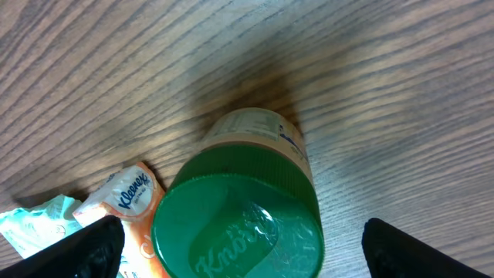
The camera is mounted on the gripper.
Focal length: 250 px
Operator: How far is it, along the gripper's heading, from the fingertips to the packet at column 127, row 197?
Robot: ~2.1 inches
Operator: In the wrist camera, up or down from the end effector centerline, how far is the round labelled container at column 237, row 228?
Robot: 0.2 inches up
Operator: Could you tell me how far to the left or right the round labelled container at column 237, row 228 is from the fingers?
Robot: 0.1 inches left
Operator: Measure the sideways offset of the packet at column 127, row 197 from the jaws.
Robot: 2.9 inches left
